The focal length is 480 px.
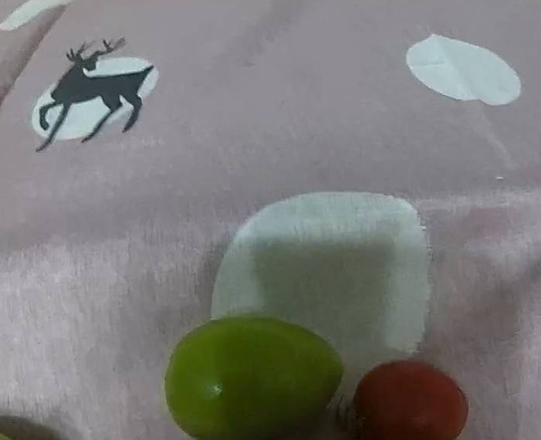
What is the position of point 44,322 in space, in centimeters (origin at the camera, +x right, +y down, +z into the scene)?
(-6.8, 2.6, 12.7)

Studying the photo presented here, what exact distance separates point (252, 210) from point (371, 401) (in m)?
0.06

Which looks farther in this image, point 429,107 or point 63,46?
point 63,46

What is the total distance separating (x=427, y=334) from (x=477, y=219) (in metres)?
0.04

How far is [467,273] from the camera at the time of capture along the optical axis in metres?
0.14

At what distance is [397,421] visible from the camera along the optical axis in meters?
0.10

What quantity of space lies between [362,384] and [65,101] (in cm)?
20.7

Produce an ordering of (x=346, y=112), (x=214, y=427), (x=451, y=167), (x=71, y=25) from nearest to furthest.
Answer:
1. (x=214, y=427)
2. (x=451, y=167)
3. (x=346, y=112)
4. (x=71, y=25)

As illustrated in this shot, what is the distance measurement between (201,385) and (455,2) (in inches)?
12.43

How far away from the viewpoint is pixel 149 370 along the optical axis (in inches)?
5.11

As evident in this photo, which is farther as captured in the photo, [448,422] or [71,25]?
[71,25]

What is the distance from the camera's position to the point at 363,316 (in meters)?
0.14

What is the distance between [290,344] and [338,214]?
0.04m

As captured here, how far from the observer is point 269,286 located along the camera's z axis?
0.439 ft

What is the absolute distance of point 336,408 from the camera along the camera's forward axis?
0.12 meters

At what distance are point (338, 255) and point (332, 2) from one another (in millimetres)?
219

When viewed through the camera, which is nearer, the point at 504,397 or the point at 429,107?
the point at 504,397

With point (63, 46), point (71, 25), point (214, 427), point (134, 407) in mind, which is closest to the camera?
point (214, 427)

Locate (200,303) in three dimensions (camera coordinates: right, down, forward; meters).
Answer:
(-0.020, 0.023, 0.132)

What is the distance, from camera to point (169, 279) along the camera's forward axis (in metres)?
0.13

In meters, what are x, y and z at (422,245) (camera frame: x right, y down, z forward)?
(0.046, 0.007, 0.139)

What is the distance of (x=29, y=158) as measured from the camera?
201 millimetres

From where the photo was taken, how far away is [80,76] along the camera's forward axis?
0.813ft
